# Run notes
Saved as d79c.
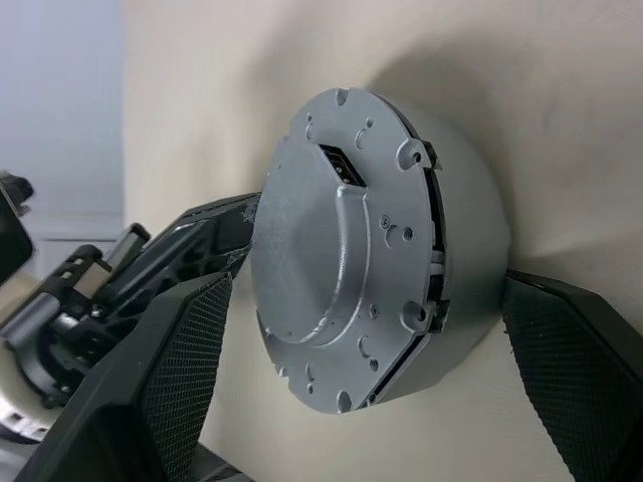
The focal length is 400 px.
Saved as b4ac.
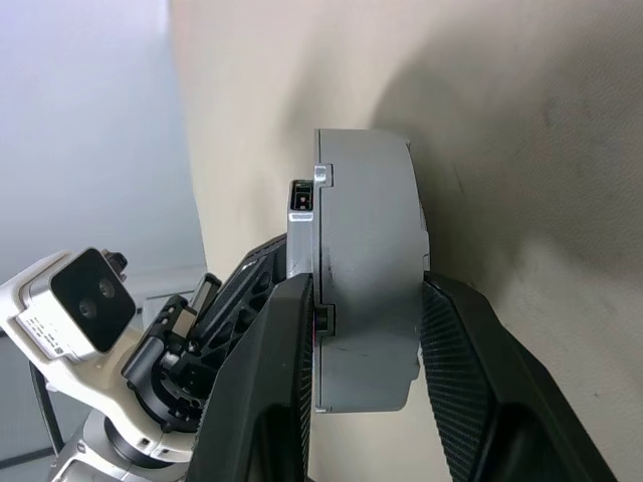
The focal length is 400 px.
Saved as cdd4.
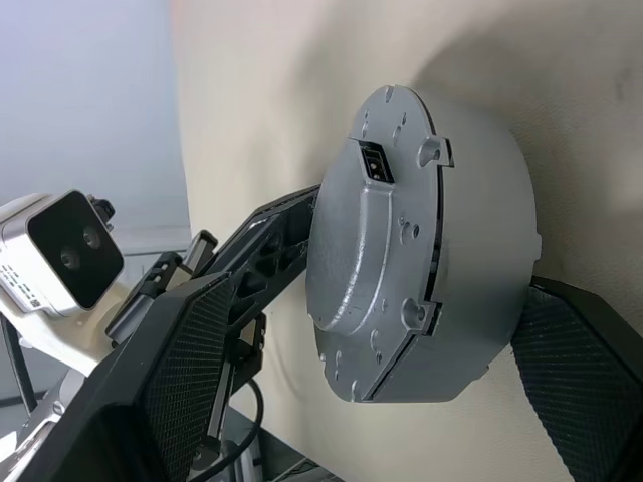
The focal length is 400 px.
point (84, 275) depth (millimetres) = 143
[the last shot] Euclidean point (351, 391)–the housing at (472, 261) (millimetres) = 45
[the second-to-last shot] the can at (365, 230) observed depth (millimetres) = 92
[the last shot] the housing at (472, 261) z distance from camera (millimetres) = 76
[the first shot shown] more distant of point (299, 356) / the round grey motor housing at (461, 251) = point (299, 356)
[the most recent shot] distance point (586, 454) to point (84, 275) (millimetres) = 153
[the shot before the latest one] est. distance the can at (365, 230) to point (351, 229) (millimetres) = 3
